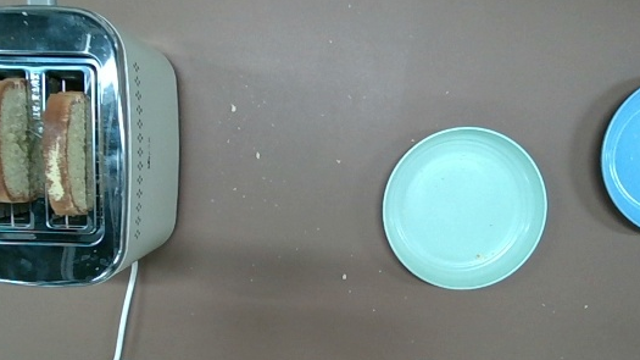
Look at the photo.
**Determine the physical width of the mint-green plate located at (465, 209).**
19.8 cm

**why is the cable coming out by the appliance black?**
It's white, not black.

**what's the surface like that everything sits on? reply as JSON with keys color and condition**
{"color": "grayish brown", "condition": "scattered with crumbs"}

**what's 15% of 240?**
15% of 240 is 36.

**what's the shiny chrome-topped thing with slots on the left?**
It's a toaster with slices of bread in its slots.

